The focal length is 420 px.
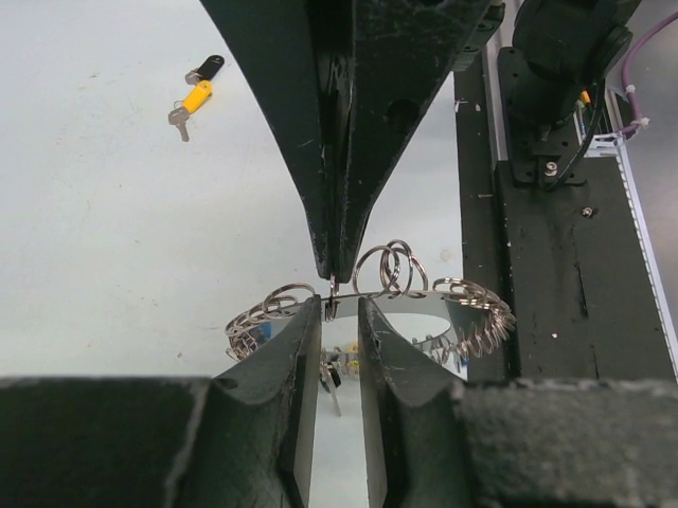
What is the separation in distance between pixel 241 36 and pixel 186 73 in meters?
0.514

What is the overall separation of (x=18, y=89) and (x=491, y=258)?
24.67 inches

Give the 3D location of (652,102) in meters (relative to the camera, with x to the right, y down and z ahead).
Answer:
(0.344, -0.172, 0.455)

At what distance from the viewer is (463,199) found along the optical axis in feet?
1.401

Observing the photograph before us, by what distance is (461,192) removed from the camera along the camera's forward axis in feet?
1.414

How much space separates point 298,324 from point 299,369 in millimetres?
30

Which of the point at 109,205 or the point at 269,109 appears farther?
the point at 109,205

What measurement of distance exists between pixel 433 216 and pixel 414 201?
2.5 centimetres

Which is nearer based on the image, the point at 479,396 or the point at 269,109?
the point at 479,396

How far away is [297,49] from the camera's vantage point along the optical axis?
0.294ft

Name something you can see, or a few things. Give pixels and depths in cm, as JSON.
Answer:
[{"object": "black key", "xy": [210, 67], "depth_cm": 52.3}, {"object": "yellow key", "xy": [194, 98], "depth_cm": 49.7}, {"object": "black mount", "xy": [551, 265], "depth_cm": 37.6}]

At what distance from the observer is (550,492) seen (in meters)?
0.030

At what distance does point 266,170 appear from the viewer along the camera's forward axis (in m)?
0.450

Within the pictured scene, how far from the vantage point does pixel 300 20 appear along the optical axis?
3.30 inches

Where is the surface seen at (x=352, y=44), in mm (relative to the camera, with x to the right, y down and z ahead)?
(2, -47, 92)

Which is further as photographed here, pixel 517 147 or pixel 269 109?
pixel 517 147

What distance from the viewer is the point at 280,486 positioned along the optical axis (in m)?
0.070

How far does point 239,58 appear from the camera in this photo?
9.3 cm
